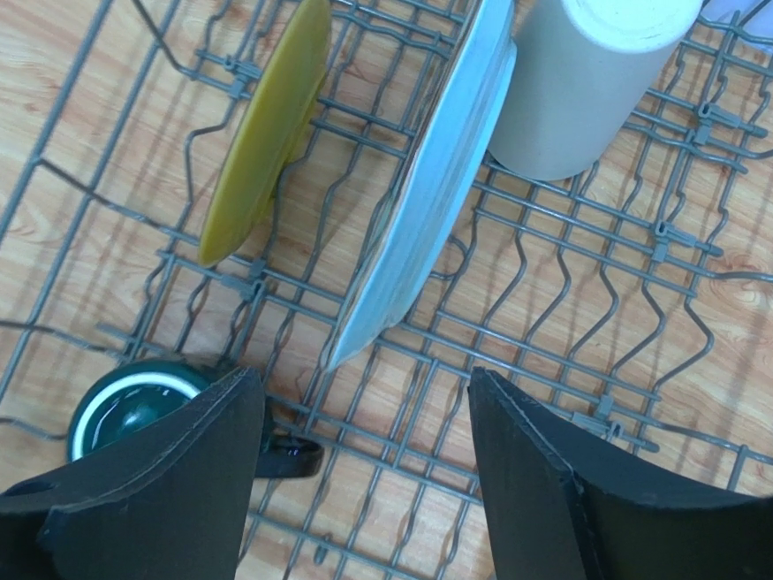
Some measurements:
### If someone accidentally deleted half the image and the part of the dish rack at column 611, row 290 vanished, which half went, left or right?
right

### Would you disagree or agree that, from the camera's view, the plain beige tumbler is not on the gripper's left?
agree

